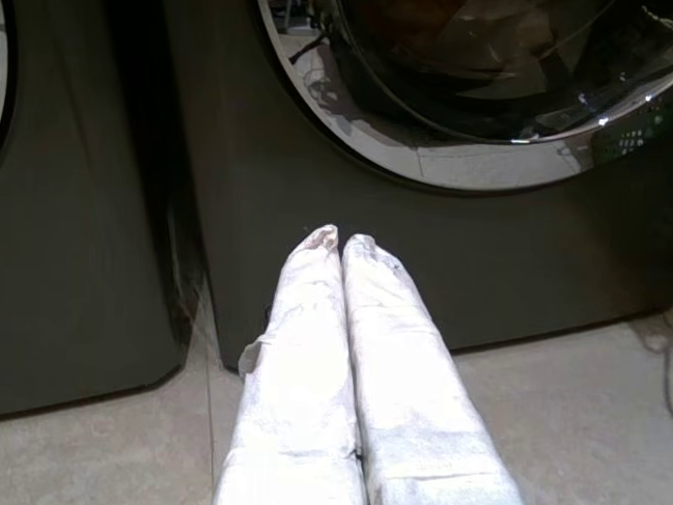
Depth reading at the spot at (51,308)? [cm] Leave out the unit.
75.8
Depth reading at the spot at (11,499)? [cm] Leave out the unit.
78.6
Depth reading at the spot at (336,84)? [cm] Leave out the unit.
64.4
